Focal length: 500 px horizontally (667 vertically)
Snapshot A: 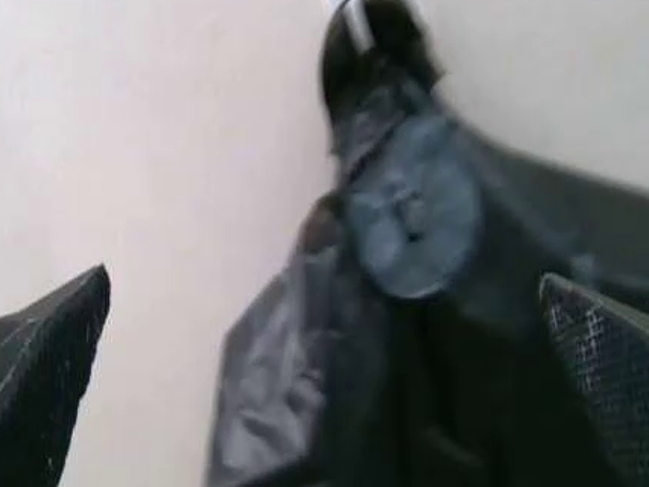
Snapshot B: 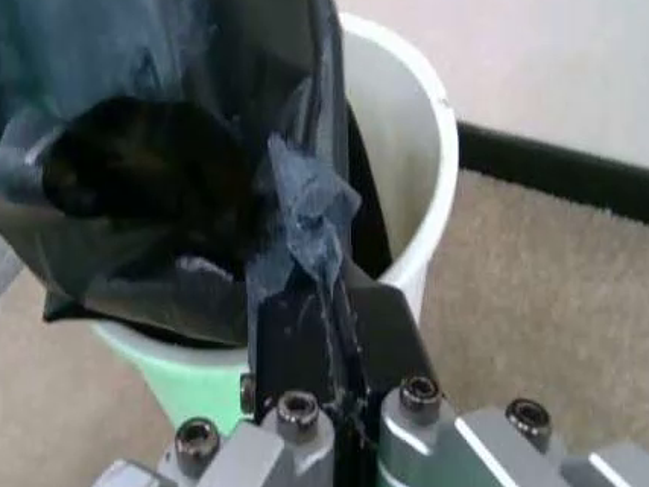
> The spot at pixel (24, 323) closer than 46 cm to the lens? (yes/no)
No.
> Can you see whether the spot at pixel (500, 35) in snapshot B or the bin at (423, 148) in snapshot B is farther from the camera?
The spot at pixel (500, 35) in snapshot B.
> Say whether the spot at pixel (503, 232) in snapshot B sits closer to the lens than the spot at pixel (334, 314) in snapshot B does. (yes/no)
No.
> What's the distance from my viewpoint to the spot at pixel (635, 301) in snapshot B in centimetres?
53.9 cm.
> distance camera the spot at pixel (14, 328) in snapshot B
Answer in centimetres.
61.4 cm.
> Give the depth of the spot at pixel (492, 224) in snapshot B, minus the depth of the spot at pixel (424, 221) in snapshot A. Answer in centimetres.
36.8 cm.
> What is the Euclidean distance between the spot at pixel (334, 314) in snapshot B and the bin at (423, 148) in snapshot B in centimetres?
23.1 cm.
